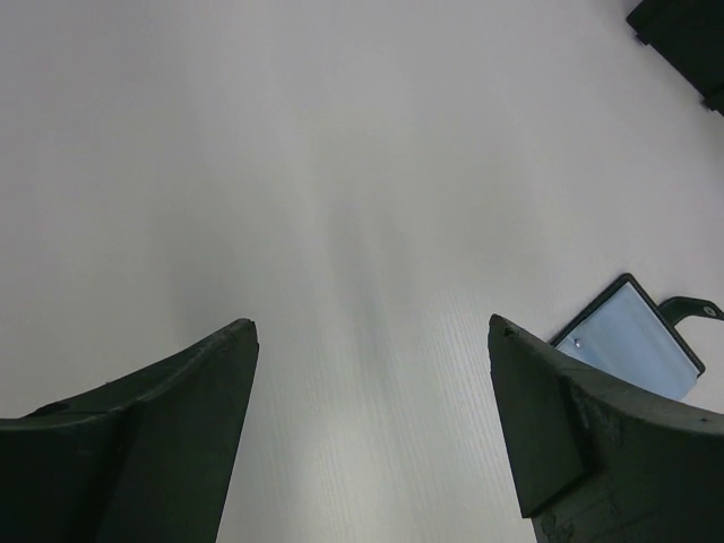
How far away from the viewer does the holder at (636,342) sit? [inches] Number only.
14.2
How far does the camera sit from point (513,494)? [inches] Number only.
12.8
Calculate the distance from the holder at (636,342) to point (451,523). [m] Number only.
0.208
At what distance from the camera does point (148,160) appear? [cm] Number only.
32.8
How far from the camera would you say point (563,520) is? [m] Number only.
0.089
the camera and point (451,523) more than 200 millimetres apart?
Yep
